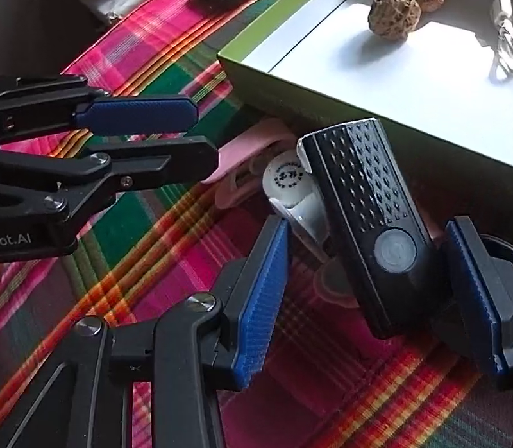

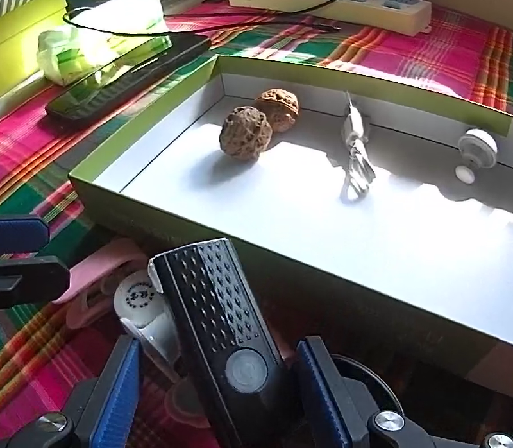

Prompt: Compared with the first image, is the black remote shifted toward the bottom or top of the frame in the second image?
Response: bottom

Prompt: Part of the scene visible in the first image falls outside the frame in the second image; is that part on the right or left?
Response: left

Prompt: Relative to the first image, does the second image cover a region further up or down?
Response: up

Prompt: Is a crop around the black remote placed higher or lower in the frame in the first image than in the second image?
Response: higher

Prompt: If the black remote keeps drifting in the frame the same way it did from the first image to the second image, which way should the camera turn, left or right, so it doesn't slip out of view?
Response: left

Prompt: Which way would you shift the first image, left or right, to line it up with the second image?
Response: left

